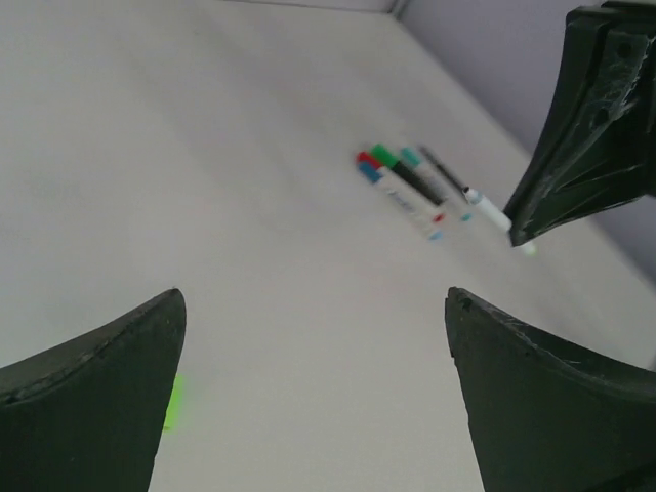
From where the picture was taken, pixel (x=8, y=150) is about 33.6 centimetres away.
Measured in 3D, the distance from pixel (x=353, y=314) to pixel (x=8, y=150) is 30.6 centimetres.
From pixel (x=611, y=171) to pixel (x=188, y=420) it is 29.9 centimetres.
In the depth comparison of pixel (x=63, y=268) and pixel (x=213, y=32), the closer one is pixel (x=63, y=268).
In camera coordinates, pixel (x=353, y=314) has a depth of 38.6 centimetres.
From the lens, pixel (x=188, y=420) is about 28.0 centimetres away.
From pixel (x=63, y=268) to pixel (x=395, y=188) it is 34.2 centimetres.
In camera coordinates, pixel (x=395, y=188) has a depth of 50.7 centimetres.
